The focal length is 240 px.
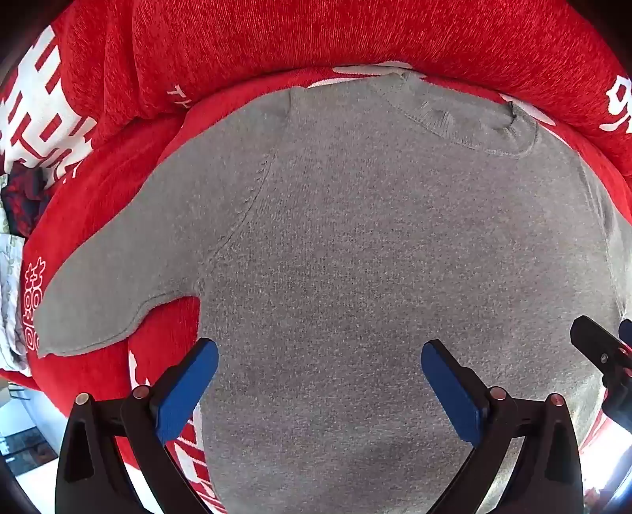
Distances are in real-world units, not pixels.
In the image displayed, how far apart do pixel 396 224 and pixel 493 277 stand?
0.099 m

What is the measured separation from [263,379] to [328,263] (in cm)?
10.7

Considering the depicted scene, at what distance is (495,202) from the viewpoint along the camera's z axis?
18.0 centimetres

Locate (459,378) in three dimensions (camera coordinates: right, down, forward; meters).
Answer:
(0.054, 0.041, 0.073)

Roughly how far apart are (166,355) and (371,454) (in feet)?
0.714

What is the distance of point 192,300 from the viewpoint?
203mm

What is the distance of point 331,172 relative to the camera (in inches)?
7.93

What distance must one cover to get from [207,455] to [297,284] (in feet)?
0.656

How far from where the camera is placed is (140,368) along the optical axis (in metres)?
0.216

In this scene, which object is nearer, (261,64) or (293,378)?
(293,378)

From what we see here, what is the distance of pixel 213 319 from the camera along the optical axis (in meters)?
0.190

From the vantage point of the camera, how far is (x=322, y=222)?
19.5 cm

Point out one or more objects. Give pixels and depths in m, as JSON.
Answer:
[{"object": "grey T-shirt", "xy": [356, 257], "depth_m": 0.188}]

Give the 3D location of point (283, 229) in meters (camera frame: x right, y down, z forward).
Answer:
(-0.027, -0.032, 0.197)

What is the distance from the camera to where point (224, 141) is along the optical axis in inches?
8.52

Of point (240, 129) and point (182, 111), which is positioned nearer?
point (240, 129)

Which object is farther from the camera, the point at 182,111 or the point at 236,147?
the point at 182,111

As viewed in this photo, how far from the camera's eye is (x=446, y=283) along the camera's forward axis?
0.176 m
